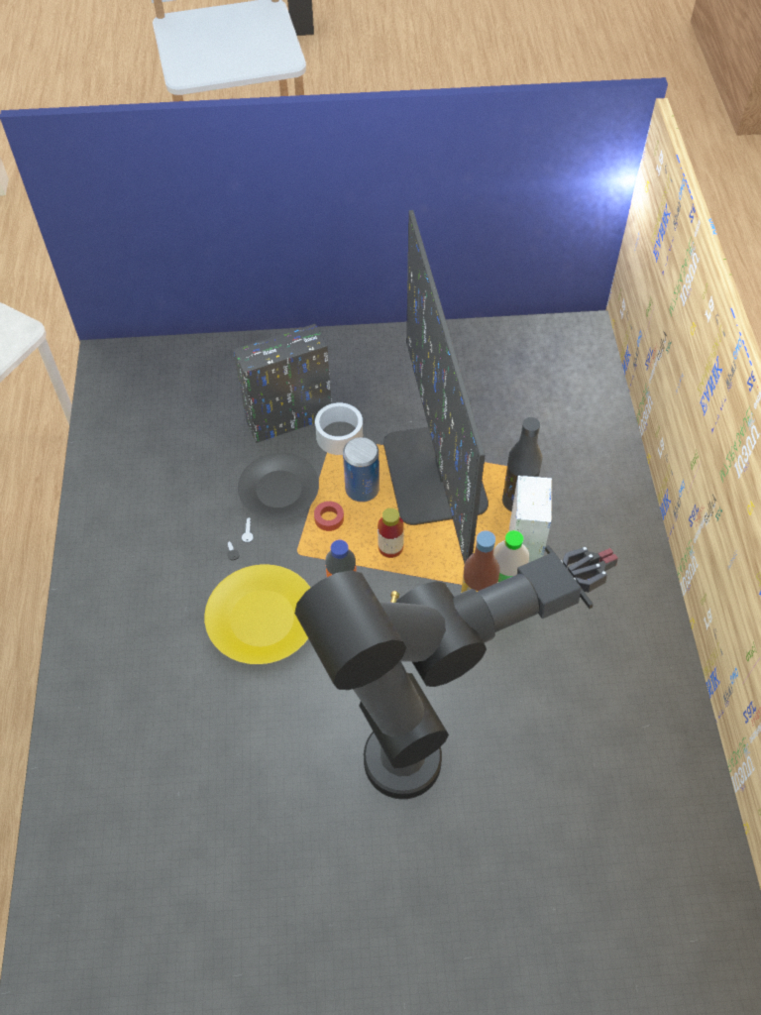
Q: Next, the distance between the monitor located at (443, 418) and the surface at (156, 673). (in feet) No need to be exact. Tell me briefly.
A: Looks like 2 ft.
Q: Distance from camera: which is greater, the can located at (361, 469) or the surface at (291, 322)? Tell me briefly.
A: The surface at (291, 322) is the farther one.
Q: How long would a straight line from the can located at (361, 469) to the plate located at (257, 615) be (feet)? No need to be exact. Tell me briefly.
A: Somewhere around 1 ft.
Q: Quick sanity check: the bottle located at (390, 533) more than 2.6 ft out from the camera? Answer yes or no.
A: yes
